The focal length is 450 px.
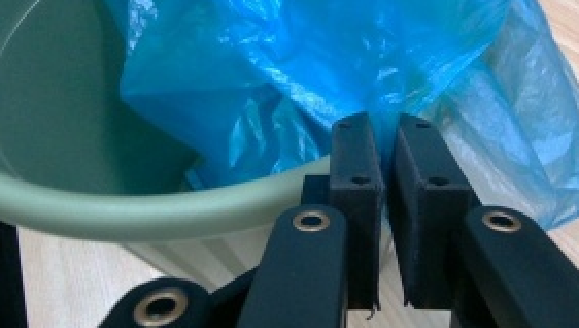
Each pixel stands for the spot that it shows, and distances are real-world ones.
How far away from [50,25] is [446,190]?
219 millimetres

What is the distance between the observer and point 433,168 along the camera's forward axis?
0.258 ft

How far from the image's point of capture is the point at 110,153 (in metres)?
0.258

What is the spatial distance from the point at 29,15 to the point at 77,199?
15.2cm

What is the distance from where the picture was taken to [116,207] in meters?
0.097

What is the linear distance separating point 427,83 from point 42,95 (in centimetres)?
18.2

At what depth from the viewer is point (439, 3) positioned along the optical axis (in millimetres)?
116

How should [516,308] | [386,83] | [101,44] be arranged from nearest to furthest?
[516,308]
[386,83]
[101,44]

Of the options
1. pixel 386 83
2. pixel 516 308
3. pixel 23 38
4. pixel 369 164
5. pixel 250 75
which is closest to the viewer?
pixel 516 308

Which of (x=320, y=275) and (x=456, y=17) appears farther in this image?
(x=456, y=17)

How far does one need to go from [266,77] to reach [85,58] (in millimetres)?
144

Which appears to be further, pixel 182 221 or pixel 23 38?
pixel 23 38

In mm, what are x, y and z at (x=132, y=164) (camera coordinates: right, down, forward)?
(-89, -1, 268)

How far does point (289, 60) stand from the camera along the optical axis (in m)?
0.138

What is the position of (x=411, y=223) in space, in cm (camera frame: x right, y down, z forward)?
(2.1, 1.0, 7.8)

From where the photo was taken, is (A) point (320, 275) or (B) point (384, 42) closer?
(A) point (320, 275)

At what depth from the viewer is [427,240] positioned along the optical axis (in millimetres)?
76

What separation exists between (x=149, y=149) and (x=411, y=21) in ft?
0.648

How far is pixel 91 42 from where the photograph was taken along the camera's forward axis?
24.3cm

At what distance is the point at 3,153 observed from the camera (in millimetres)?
175

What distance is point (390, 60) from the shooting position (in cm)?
11.5

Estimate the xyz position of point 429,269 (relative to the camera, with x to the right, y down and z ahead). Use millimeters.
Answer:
(25, 18, 78)

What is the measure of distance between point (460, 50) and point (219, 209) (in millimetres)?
80
